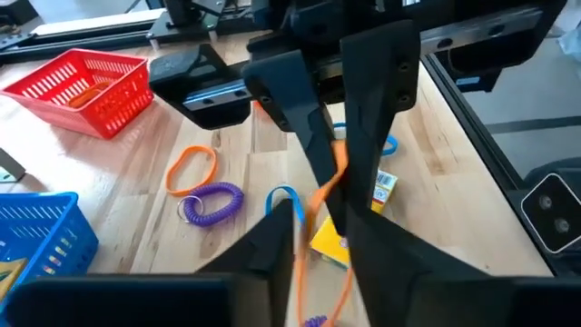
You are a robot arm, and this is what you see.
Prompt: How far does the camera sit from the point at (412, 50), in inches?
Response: 4.5 in

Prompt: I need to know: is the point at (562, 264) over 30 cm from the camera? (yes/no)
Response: No

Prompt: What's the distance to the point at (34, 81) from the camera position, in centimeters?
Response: 38.6 cm

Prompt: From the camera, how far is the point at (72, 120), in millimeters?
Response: 345 mm

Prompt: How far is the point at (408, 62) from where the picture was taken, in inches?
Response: 4.7 in

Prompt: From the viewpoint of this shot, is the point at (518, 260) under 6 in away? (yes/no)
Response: No

